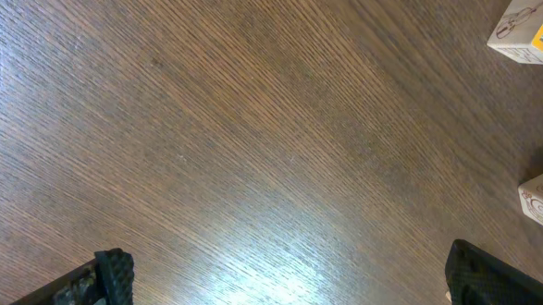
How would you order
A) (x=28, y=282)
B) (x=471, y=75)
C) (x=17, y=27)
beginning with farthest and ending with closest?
(x=28, y=282) → (x=471, y=75) → (x=17, y=27)

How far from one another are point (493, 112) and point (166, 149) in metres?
0.218

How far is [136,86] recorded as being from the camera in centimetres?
17.2

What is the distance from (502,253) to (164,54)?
30.0 centimetres

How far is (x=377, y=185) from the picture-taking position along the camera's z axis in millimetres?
209

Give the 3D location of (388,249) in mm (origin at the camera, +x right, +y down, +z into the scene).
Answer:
(91, 76, 230)

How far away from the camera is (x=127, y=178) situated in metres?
0.190

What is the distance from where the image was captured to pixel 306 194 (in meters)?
0.207

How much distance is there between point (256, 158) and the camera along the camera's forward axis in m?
0.194

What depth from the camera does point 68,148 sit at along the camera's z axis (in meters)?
0.181

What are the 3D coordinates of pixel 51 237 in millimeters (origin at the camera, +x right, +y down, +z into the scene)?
(-145, 56, 199)

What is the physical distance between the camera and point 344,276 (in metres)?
0.235

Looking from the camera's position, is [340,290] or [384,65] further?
[340,290]

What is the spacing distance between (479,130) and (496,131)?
1.3cm

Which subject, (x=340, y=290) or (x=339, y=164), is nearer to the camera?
(x=339, y=164)

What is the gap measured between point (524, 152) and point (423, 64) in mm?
110

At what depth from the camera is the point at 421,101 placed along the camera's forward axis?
191 mm

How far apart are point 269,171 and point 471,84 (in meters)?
0.143

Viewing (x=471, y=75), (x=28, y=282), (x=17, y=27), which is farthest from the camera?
(x=28, y=282)

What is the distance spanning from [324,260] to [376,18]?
0.171 m

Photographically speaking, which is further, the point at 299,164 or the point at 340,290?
the point at 340,290

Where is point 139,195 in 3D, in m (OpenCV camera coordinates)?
(-0.085, 0.028, 0.195)

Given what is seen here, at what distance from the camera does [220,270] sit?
221mm
